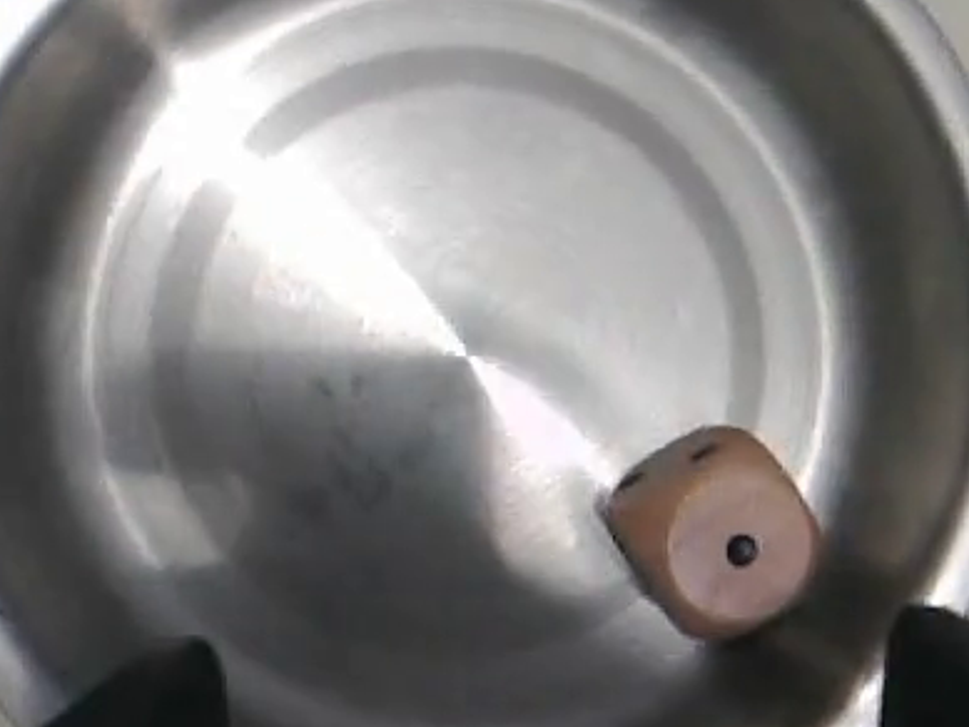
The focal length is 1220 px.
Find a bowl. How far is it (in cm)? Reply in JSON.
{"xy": [342, 212], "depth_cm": 23.4}
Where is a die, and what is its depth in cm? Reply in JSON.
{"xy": [713, 526], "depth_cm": 21.0}
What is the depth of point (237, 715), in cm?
22.7
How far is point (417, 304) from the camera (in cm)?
23.6
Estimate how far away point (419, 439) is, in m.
0.236
